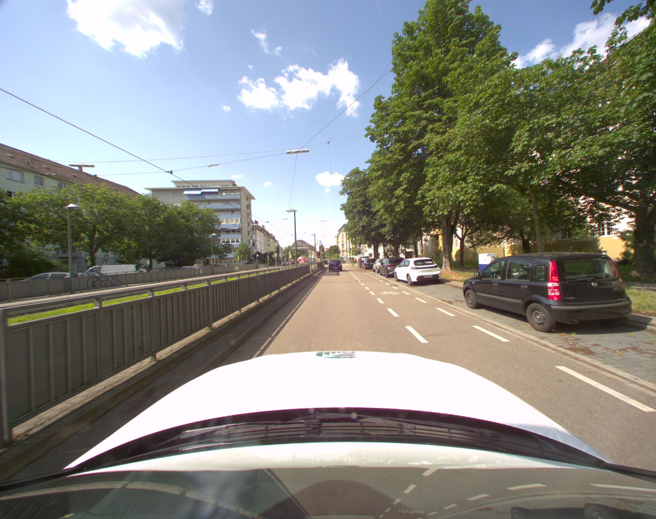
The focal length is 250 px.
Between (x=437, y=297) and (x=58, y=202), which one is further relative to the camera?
(x=58, y=202)

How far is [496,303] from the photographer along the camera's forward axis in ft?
19.8

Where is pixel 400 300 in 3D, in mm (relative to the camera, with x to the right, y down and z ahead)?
(2399, 1497, 8749)

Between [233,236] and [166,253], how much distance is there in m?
32.9

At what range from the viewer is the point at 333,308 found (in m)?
7.63

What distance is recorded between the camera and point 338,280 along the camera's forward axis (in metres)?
18.1

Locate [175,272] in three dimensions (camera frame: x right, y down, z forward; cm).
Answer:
(-1348, 125, 2101)

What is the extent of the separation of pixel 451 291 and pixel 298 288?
707 cm

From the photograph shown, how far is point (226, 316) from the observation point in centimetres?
531

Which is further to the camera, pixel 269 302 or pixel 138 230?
pixel 138 230

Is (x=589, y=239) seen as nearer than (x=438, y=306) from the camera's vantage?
No

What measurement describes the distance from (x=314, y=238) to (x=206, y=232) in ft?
77.7

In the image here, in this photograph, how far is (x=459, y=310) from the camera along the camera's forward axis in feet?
23.1

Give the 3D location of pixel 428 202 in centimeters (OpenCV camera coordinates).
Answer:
(386, -220, 984)

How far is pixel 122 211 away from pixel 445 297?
107 ft

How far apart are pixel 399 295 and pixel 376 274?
12.9 m

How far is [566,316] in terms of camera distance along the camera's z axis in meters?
4.45

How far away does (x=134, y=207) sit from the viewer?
30602 mm

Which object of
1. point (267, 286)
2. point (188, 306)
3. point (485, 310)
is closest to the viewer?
point (188, 306)

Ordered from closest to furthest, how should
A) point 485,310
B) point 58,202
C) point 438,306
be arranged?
point 485,310
point 438,306
point 58,202

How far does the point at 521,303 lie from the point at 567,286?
0.88m

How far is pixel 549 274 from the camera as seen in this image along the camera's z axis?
4562mm

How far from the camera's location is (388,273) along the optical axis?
18556mm
